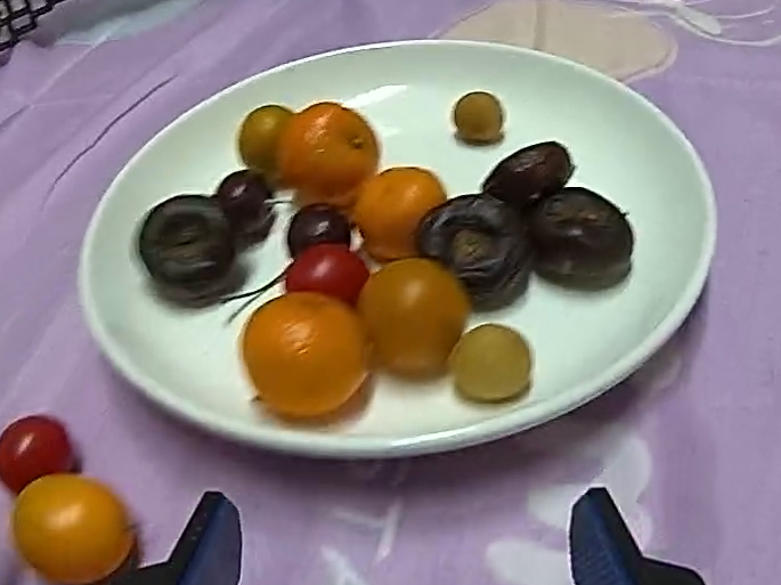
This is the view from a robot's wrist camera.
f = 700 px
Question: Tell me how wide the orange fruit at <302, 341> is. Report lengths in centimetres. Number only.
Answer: 3.9

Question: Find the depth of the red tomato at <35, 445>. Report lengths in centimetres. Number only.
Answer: 21.5

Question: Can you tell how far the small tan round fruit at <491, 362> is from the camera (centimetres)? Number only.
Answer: 21.4

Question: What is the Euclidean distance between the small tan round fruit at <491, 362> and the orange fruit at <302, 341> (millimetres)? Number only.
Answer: 58

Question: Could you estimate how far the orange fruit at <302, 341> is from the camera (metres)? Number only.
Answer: 0.209

